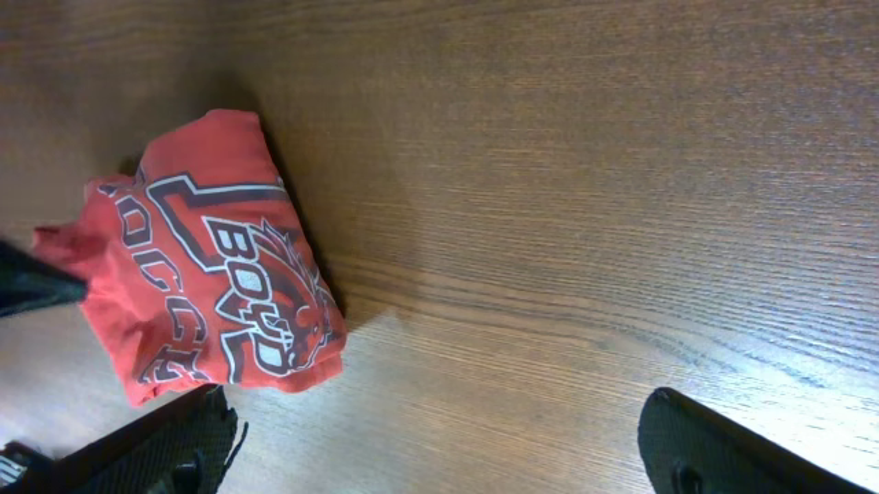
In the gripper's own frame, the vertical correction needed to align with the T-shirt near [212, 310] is 3.2 in down.
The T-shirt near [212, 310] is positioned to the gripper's left.
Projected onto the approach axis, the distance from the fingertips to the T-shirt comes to 6.3 in.
